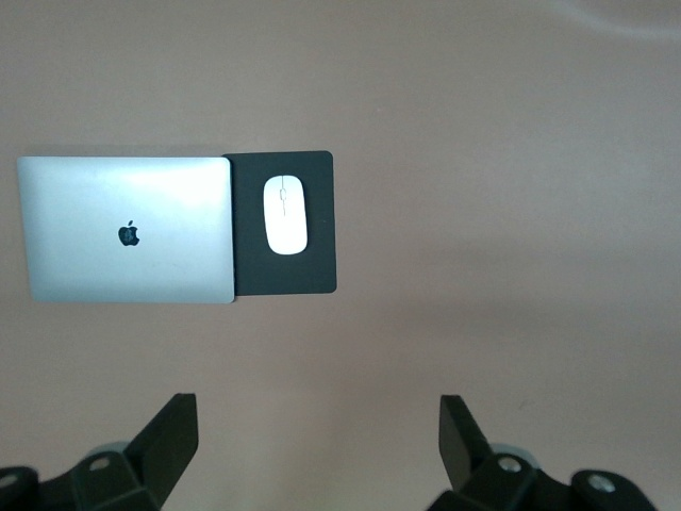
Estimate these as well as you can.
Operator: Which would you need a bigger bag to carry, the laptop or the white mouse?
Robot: the laptop
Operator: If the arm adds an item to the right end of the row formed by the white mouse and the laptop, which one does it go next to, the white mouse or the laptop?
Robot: the white mouse
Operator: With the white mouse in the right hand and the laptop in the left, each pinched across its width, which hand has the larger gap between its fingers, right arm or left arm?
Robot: left arm
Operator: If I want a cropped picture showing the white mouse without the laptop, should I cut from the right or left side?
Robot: left
